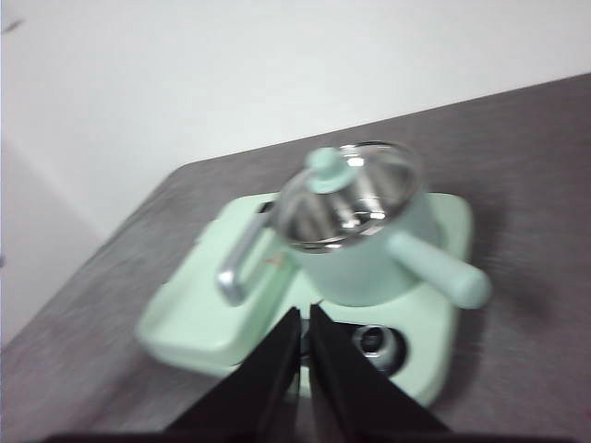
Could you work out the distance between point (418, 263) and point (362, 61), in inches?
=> 20.9in
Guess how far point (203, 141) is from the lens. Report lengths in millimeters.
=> 1059mm
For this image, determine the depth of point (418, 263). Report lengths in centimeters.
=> 33.8cm
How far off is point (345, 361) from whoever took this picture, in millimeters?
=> 88mm
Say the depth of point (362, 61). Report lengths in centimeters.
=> 75.7cm
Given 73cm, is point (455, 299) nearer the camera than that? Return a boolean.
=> true
